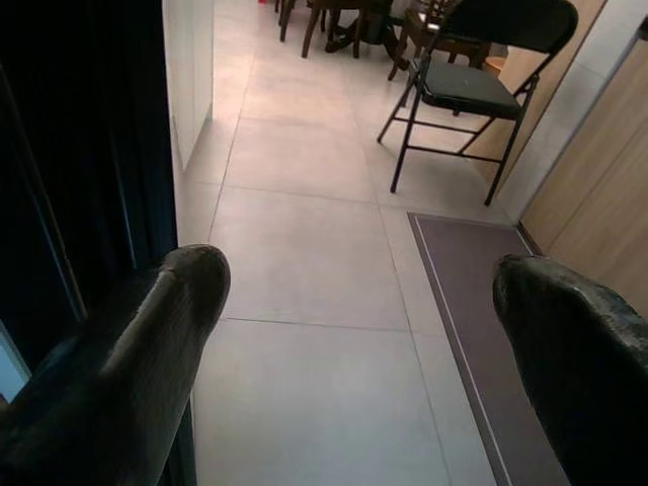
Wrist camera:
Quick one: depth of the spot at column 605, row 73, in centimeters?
119.7cm.
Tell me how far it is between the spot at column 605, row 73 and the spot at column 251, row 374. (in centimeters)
129.0cm.
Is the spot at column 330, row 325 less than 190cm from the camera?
Yep.
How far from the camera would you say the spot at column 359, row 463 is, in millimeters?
813mm.
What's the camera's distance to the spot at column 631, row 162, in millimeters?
1102mm.
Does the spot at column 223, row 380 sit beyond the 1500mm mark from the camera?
Nope.
